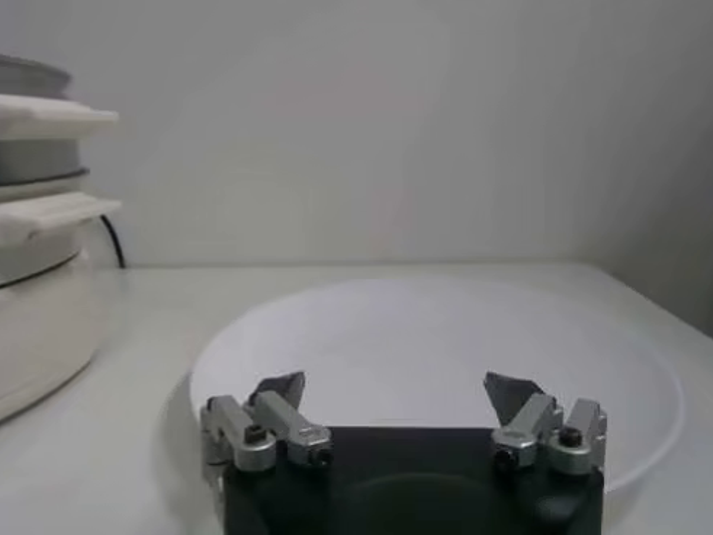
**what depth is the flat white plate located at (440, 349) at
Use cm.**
39.5 cm

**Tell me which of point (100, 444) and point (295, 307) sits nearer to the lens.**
Point (100, 444)

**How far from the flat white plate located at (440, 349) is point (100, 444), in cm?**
25.1 cm

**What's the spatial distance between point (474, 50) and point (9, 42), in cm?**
56.3 cm

